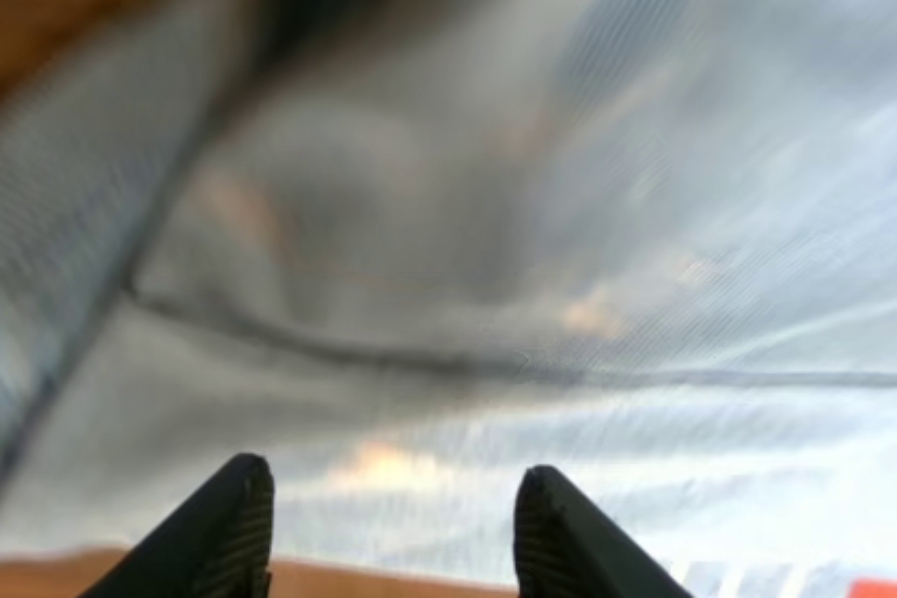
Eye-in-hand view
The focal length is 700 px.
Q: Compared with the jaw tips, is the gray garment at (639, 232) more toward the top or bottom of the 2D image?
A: top
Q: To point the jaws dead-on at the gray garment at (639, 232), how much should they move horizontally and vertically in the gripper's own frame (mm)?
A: 39 mm to the right and 25 mm up
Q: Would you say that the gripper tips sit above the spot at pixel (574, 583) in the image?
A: yes
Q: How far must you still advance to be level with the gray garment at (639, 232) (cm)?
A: 3.0 cm
